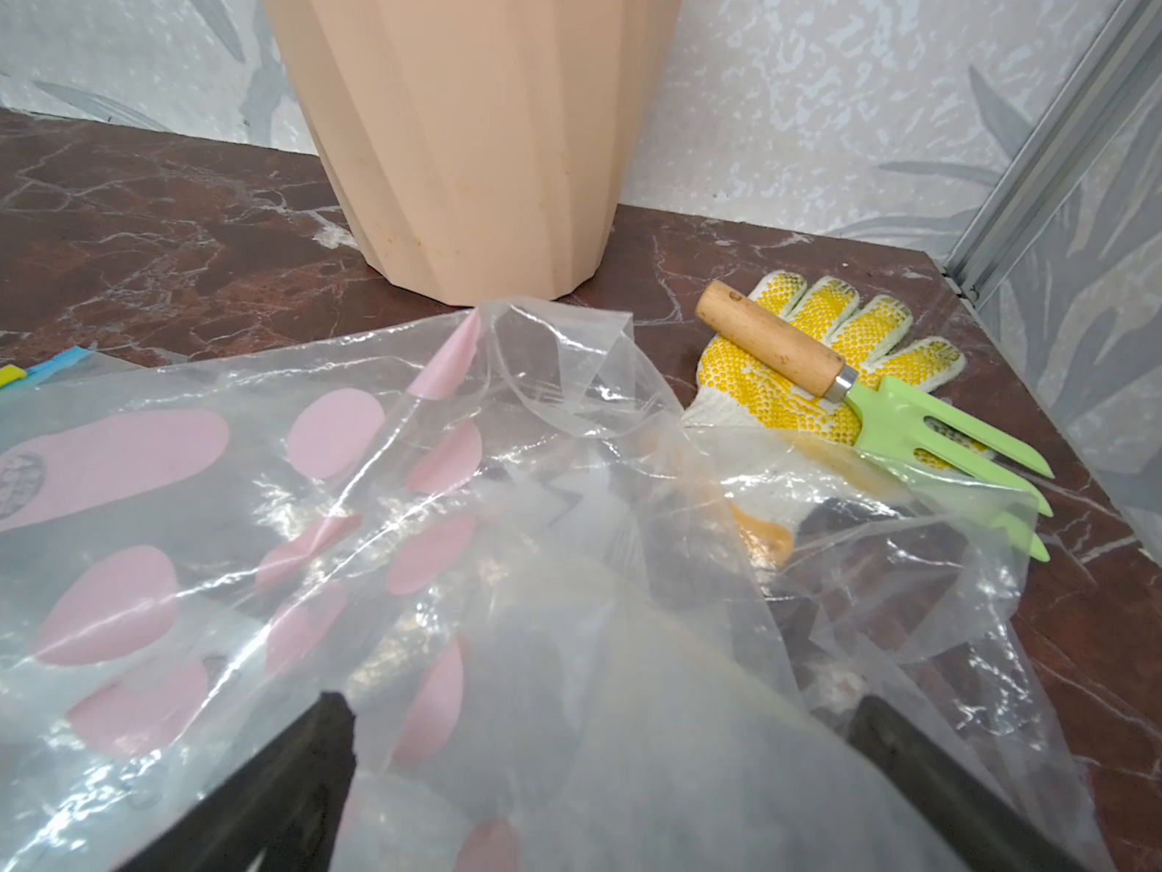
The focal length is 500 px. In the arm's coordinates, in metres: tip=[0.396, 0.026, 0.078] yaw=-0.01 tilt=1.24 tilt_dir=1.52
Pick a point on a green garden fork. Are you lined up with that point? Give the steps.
Green garden fork: at (924, 432)
Spot straight below the gripper: (571, 796)
Gap right in the picture ≈ 0.171 m
Gap up in the picture ≈ 0.147 m
Picture right, in the arm's axes = (cos(yaw), sin(yaw)) = (cos(-0.01), sin(-0.01)) = (1.000, -0.010)
Picture up, in the arm's axes = (-sin(yaw), cos(yaw)) = (0.010, 1.000)
Move = gap right × picture right + gap up × picture up = 0.171 × (1.000, -0.010) + 0.147 × (0.010, 1.000) = (0.172, 0.145) m
Goal = tip + move = (0.396, 0.026) + (0.172, 0.145) = (0.568, 0.171) m
Distance to move = √(0.172² + 0.145²) = 0.225 m
Lined up (within 0.02 m)? 0.225 ≥ 0.02, so no
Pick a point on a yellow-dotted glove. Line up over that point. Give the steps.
Yellow-dotted glove: at (877, 323)
Spot straight below the gripper: (571, 796)
Gap right in the picture ≈ 0.179 m
Gap up in the picture ≈ 0.234 m
Picture right, in the arm's axes = (cos(yaw), sin(yaw)) = (cos(-0.01), sin(-0.01)) = (1.000, -0.010)
Picture up, in the arm's axes = (-sin(yaw), cos(yaw)) = (0.010, 1.000)
Move = gap right × picture right + gap up × picture up = 0.179 × (1.000, -0.010) + 0.234 × (0.010, 1.000) = (0.181, 0.232) m
Goal = tip + move = (0.396, 0.026) + (0.181, 0.232) = (0.577, 0.258) m
Distance to move = √(0.181² + 0.232²) = 0.294 m
Lined up to begin with (within 0.02 m)? 0.294 ≥ 0.02, so no
